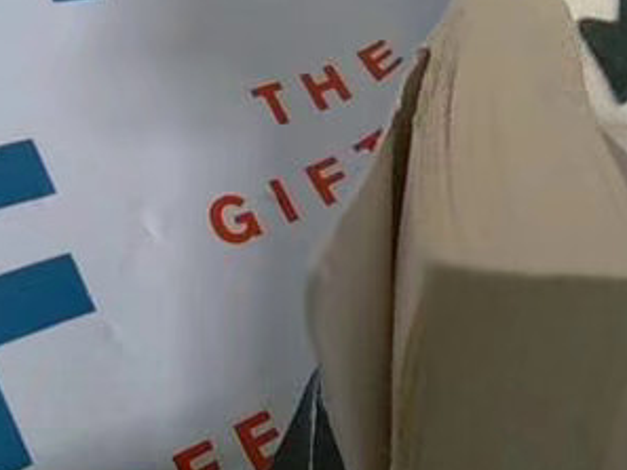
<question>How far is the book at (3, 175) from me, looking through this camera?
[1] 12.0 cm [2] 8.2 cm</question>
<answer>1</answer>
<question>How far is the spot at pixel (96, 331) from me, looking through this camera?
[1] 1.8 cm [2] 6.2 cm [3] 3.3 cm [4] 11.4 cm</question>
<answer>4</answer>
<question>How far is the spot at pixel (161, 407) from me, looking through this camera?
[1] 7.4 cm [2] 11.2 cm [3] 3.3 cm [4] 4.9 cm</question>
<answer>2</answer>
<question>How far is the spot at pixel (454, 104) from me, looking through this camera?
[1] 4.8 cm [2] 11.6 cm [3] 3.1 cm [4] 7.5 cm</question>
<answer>4</answer>
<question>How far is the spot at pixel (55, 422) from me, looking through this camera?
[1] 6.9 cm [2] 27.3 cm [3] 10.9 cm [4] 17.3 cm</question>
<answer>3</answer>
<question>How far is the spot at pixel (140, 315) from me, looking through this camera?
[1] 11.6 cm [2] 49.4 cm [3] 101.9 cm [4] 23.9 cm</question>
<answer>1</answer>
